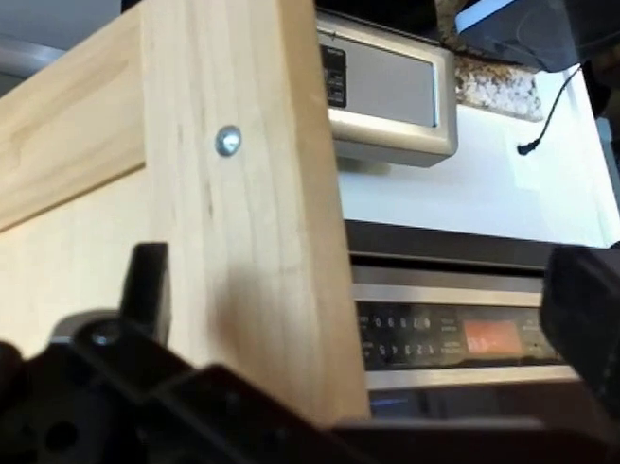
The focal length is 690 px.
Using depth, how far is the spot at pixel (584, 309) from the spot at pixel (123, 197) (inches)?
5.1 in
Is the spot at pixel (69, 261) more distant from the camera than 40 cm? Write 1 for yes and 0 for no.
0
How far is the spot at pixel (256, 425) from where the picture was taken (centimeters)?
8.7 cm
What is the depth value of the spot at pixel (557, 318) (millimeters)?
162 mm
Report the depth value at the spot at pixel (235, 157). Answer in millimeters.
181 mm
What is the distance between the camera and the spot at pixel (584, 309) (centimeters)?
15.1 cm
